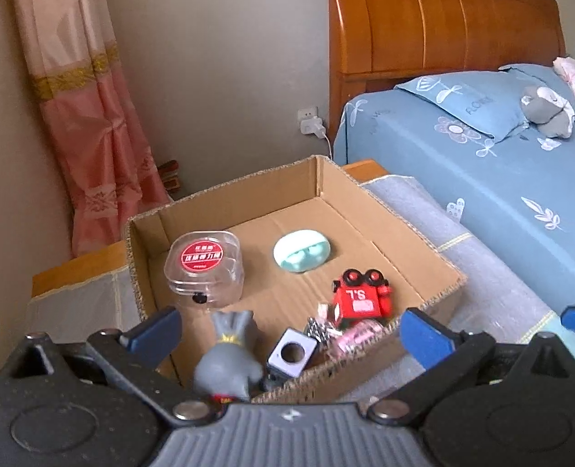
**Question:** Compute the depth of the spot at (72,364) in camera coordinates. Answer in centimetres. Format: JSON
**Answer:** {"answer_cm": 7.9}

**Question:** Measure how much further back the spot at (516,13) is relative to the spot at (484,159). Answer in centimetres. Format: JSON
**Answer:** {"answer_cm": 37.5}

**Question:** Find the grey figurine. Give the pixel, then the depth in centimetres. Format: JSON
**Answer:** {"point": [227, 361], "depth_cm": 23.5}

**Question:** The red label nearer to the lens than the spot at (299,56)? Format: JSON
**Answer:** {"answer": true}

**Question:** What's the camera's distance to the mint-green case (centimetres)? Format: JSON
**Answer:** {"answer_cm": 34.3}

